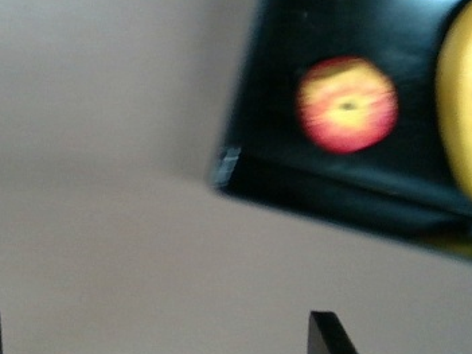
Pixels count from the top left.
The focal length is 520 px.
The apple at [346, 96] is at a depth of 37.8 cm.
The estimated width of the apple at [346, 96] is 7.1 cm.
